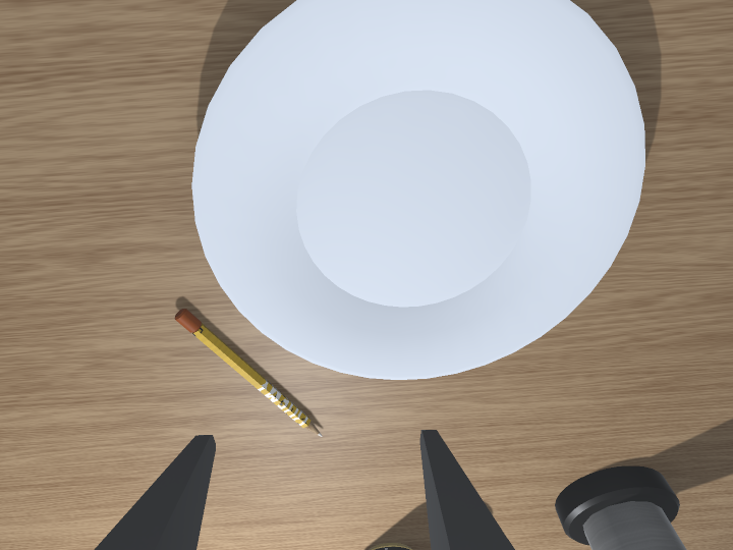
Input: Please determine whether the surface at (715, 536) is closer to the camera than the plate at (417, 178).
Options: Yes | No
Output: No
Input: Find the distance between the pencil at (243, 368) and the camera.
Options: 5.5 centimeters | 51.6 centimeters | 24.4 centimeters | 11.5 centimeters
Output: 24.4 centimeters
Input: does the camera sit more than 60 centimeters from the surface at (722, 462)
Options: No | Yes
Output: No
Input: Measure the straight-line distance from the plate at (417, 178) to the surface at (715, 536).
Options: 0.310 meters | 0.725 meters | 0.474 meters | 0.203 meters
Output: 0.474 meters
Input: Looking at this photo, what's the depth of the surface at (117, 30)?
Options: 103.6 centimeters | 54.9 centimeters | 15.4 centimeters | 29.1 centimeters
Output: 15.4 centimeters
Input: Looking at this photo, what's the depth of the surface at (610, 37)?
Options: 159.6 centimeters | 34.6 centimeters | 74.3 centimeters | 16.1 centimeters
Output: 16.1 centimeters
